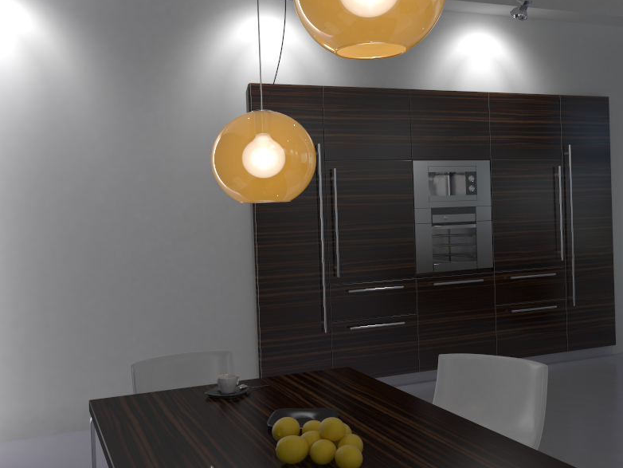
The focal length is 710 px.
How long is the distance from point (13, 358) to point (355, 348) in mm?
2569

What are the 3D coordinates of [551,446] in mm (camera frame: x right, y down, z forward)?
(1472, 1304, 4333)

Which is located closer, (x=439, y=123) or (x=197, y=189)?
(x=197, y=189)

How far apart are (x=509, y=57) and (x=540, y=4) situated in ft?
1.68

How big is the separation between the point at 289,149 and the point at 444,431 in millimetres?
1016

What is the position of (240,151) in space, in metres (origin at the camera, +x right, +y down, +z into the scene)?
(-0.22, -0.26, 2.24)

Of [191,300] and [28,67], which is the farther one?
[191,300]

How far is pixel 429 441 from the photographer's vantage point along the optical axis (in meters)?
2.14

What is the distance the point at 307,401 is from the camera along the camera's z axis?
264cm

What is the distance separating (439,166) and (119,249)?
9.02 ft

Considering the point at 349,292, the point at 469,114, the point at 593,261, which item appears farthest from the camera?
the point at 593,261

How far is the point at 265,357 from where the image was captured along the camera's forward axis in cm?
549

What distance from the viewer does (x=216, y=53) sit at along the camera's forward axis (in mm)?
5373

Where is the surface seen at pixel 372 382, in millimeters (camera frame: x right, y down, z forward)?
(250, 607, 2900)

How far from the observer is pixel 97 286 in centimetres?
507

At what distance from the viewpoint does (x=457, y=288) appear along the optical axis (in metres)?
6.14

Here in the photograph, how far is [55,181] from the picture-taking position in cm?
496

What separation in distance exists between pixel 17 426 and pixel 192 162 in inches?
87.3

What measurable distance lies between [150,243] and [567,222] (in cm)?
385

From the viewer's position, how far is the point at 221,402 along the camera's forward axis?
2.68 meters

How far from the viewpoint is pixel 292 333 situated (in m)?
5.57

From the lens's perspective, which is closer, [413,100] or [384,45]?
[384,45]

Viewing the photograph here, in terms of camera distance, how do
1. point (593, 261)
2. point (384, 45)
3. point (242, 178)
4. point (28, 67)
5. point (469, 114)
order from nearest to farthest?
point (384, 45), point (242, 178), point (28, 67), point (469, 114), point (593, 261)
